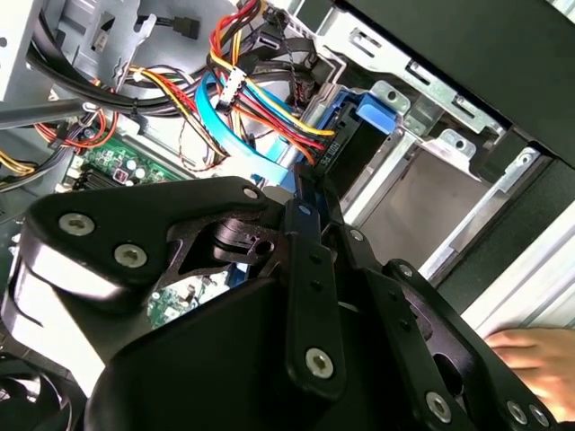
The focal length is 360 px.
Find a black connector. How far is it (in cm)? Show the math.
Position in the image: (184, 26)
Endpoints: (172, 23), (199, 31)
Span in pixels = √((199 − 172)² + (31 − 23)²) = 28 px
Real span ≈ 2.1 cm
Distance from the camera = focal length × real span / span in pixels = 360 × 2.1 / 28 = 27.0 cm
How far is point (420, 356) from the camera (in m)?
0.08
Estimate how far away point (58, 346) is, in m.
0.07
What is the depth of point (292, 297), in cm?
7.8
